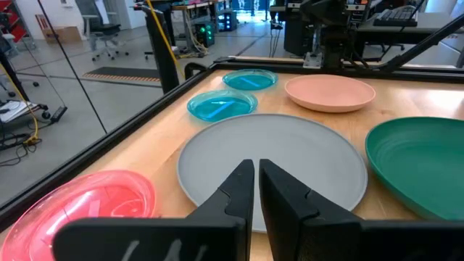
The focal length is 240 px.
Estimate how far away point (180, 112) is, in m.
0.530
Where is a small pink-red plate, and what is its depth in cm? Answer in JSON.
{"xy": [324, 93], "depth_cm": 58.5}
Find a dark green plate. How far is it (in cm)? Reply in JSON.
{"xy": [415, 145], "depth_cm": 37.9}
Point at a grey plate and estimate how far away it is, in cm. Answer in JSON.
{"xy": [286, 138], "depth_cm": 40.3}
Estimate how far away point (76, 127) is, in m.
2.357
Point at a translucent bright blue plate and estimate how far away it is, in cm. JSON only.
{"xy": [214, 105], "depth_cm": 54.9}
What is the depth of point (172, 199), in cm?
31.0
